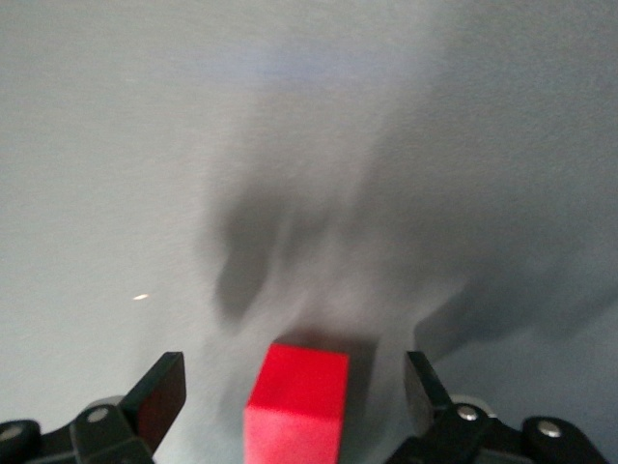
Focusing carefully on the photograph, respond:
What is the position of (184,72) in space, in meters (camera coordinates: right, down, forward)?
(-0.043, -0.055, 0.127)

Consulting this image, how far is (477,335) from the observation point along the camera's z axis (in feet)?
0.486

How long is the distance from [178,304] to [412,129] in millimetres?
123

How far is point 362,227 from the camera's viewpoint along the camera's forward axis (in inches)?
5.44

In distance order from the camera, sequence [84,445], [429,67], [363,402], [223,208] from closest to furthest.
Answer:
[84,445], [429,67], [223,208], [363,402]

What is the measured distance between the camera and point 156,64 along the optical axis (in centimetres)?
12.7

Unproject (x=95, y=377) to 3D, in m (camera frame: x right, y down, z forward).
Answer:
(-0.114, 0.076, 0.196)

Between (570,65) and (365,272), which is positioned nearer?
(570,65)

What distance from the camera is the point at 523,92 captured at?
0.112 meters

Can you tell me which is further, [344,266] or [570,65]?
[344,266]

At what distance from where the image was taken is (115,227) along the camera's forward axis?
15.6cm

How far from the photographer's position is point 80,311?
7.04 inches

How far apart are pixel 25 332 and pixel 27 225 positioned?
0.211ft

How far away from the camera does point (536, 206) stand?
125 mm

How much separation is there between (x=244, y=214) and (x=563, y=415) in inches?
6.17

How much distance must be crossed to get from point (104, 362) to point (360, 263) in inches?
5.67

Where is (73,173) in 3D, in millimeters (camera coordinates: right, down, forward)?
(-96, -24, 150)

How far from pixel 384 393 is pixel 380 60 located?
137mm

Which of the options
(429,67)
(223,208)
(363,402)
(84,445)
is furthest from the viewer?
(363,402)

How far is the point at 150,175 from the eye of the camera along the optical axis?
0.144m

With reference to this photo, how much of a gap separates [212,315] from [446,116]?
0.406ft

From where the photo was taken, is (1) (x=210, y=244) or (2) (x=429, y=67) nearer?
(2) (x=429, y=67)

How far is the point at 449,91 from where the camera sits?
0.116m
